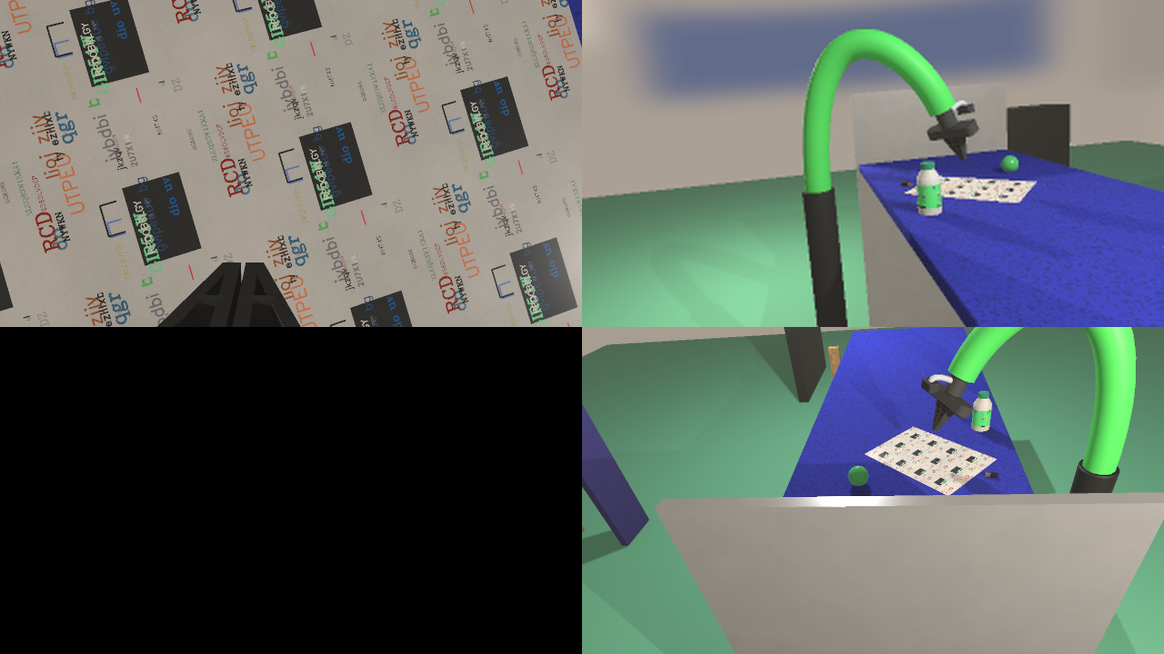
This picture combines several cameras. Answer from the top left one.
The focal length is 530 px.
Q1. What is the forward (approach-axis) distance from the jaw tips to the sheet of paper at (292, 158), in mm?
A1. 88 mm

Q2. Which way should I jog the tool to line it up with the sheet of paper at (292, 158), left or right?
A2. right

